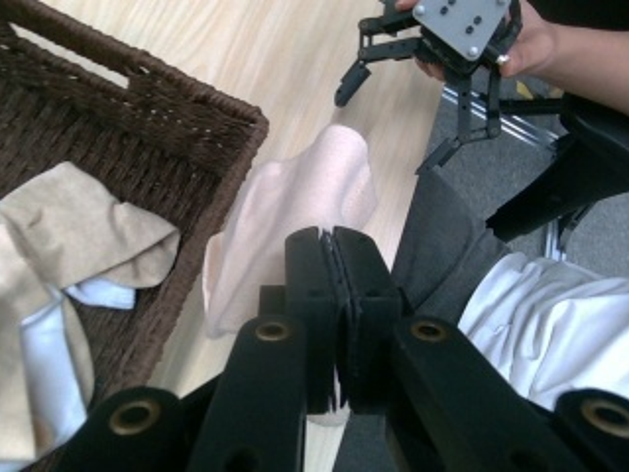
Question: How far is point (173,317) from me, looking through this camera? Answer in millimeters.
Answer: 221 mm or so.

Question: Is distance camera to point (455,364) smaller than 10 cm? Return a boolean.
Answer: True

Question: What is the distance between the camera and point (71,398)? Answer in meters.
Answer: Around 0.267 m.

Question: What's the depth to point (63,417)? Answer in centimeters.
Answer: 26.0 cm from the camera.

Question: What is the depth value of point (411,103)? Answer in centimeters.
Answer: Roughly 46.7 cm from the viewpoint.

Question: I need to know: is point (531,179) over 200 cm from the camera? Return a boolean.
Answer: False

